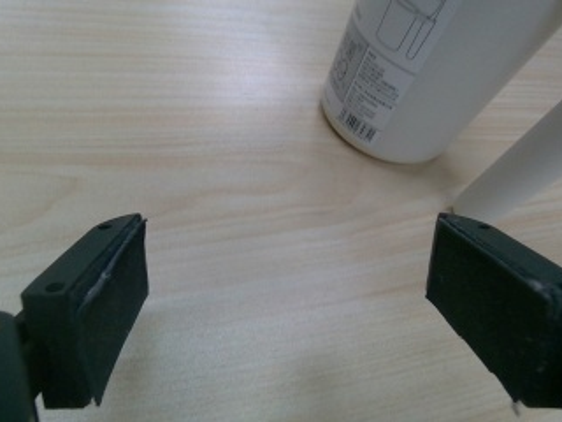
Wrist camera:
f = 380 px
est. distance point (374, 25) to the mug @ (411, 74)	0.9 inches
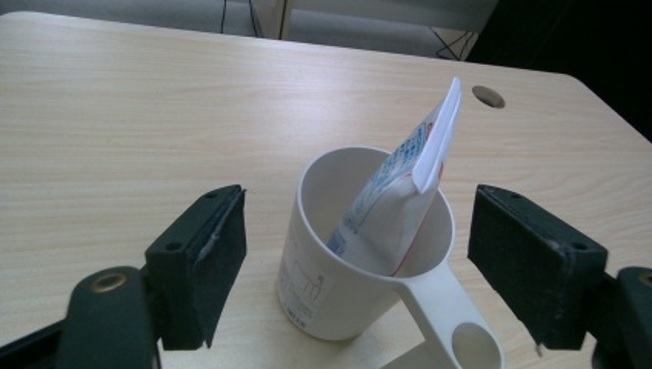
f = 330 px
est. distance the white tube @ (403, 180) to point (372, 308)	3.2 inches
